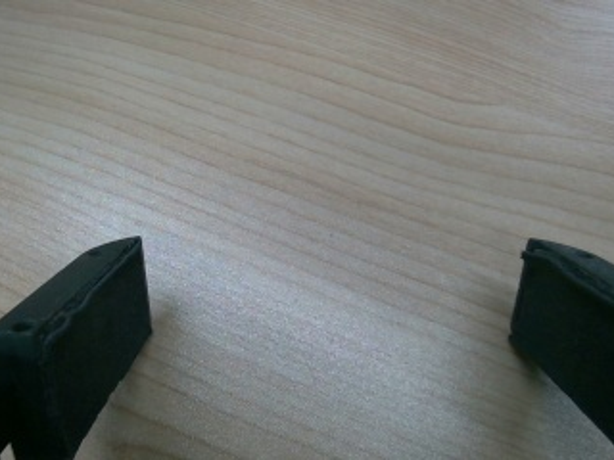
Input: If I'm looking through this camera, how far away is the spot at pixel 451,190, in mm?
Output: 117
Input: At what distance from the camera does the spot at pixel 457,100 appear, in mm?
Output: 133
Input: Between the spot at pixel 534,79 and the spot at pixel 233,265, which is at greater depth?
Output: spot at pixel 534,79
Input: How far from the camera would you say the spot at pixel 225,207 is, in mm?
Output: 113
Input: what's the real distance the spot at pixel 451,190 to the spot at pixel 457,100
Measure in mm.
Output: 35
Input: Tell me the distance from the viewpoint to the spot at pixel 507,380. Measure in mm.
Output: 94
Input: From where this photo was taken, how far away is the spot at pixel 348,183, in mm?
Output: 118
